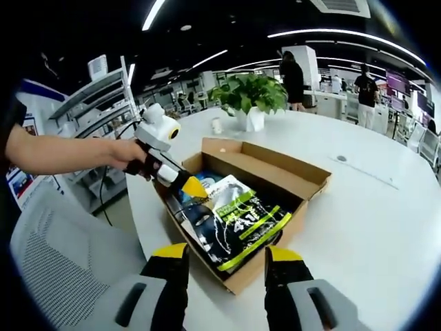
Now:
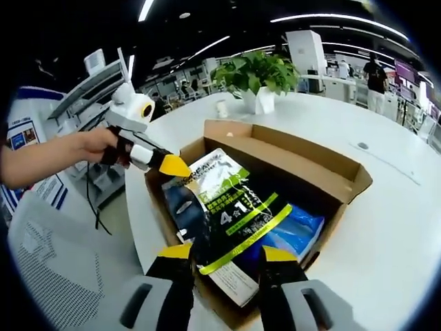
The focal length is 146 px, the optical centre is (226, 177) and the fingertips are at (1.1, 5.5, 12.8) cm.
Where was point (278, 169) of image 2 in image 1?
[262, 180]
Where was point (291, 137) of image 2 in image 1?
[274, 153]
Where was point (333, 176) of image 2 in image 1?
[309, 184]
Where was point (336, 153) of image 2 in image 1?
[311, 165]
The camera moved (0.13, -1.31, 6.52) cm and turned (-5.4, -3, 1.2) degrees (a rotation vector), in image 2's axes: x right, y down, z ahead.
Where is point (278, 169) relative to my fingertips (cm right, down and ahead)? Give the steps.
Same point in image 1: (262, 180)
Lens distortion: too large to triangulate
Depth ~ 17.7 cm
Right of the camera ~ 6.6 cm
Down from the camera ~ -1.0 cm
Offset = (right, down, depth) - fingertips = (6.6, -1.0, 17.7) - (1.1, 5.5, 12.8) = (5.5, -6.5, 4.9) cm
Would the fingertips close on that exact spot? no
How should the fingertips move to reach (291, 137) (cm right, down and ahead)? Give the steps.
Same point in image 1: (274, 153)
Lens distortion: small
Without the rotation = (274, 153) rotated by (5.4, 3, -1.2) degrees = (283, 137)
Parallax in x = 283 - 291 = -8 px, too small to triangulate
Depth ~ 30.2 cm
Right of the camera ~ 14.8 cm
Down from the camera ~ -9.2 cm
Offset = (right, down, depth) - fingertips = (14.8, -9.2, 30.2) - (1.1, 5.5, 12.8) = (13.7, -14.7, 17.4) cm
Would the fingertips close on that exact spot? no
